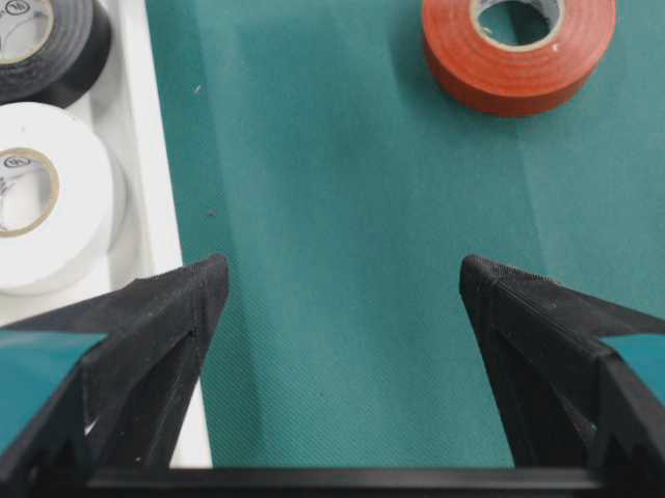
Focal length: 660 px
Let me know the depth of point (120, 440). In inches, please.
5.0 in

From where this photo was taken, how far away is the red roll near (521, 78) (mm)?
247 mm

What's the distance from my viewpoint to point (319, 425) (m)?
0.245 m

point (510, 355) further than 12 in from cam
nope

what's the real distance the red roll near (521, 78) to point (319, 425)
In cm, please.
15.0 cm

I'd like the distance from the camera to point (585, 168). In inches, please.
10.1 in

